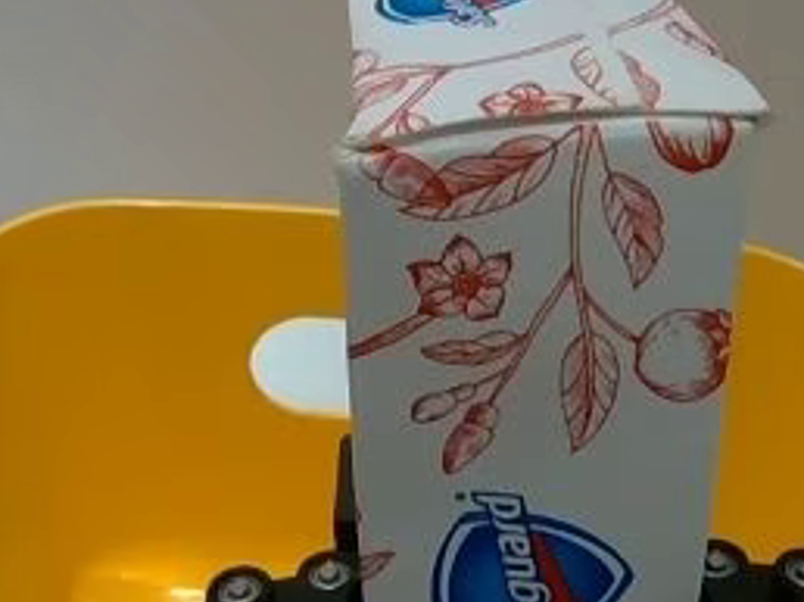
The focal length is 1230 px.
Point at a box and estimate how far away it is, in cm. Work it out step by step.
Location: (534, 366)
Edge pixels: (348, 331), (730, 314)
Size in the image = sqrt((730 - 348)^2 + (331 - 314)^2) = 382 px
Real size ≈ 3.5 cm
Depth = focal length * real size / size in the image = 1230 * 3.5 / 382 = 11.3 cm
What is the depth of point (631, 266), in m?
0.11
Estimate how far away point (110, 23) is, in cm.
39.3
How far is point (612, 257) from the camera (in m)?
0.11
